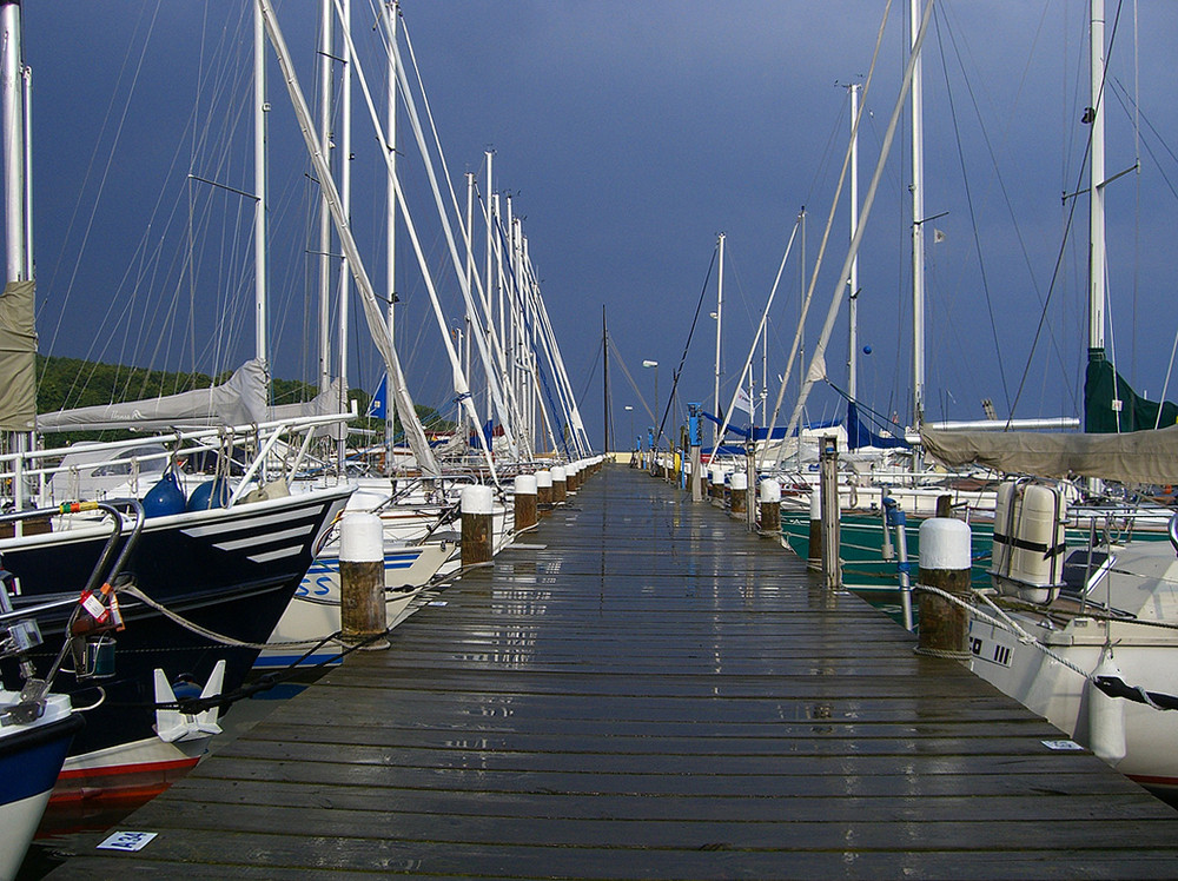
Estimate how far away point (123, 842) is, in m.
3.598
